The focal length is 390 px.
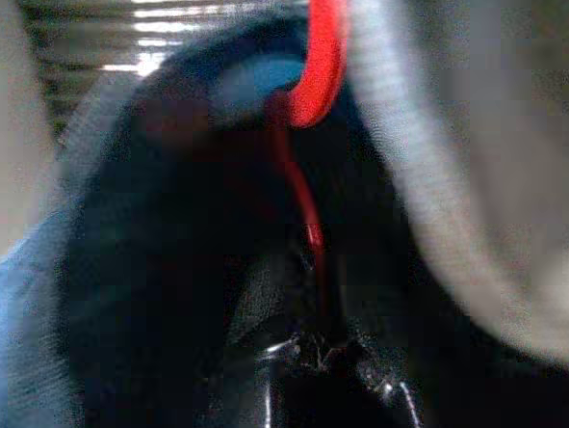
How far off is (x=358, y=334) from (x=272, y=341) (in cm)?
1.3

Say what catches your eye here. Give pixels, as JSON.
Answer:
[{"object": "red hanger", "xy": [319, 64]}]

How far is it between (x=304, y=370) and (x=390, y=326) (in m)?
0.016

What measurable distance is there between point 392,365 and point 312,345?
1.2cm

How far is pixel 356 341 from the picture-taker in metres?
0.058

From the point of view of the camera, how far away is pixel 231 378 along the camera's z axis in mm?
55

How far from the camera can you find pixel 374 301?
6.3 cm

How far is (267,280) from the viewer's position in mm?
65

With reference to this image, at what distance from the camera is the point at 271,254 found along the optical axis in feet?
0.233

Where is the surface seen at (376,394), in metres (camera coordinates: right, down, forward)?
(0.013, 0.025, 0.053)

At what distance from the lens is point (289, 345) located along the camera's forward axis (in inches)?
2.18

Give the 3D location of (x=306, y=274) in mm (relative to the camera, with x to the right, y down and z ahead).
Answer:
(4, 10, 67)

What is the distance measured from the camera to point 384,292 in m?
0.065

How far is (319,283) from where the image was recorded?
0.215ft
